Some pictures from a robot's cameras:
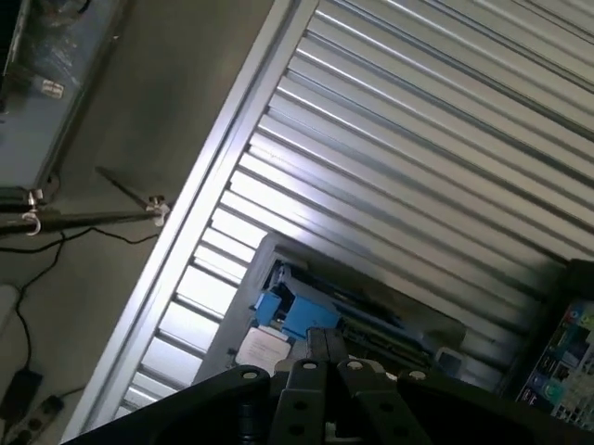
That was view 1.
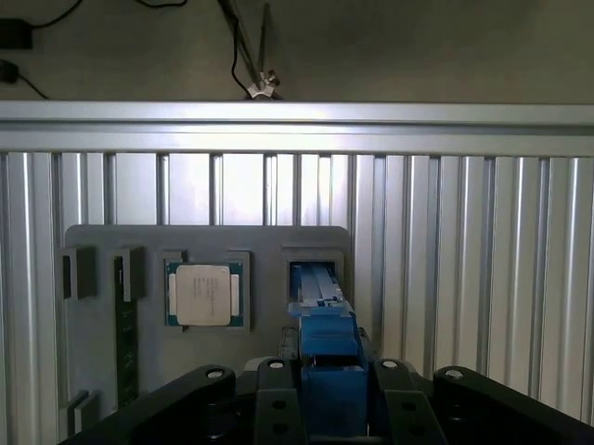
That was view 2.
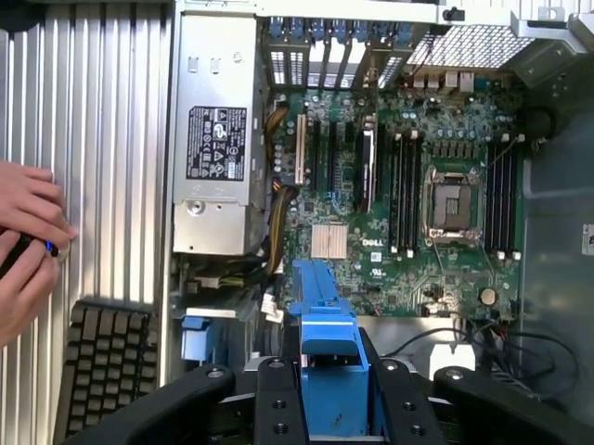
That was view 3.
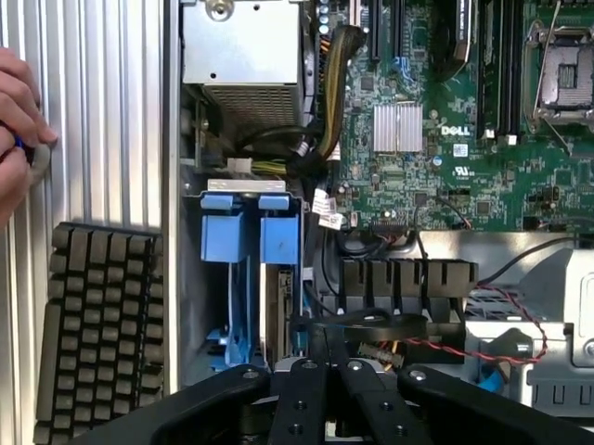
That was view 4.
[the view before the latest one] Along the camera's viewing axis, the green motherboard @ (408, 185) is 460 mm out.
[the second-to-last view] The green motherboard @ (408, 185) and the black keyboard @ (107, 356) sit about 436 mm from each other.
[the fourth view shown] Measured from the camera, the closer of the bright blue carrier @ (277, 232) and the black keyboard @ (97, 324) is the bright blue carrier.
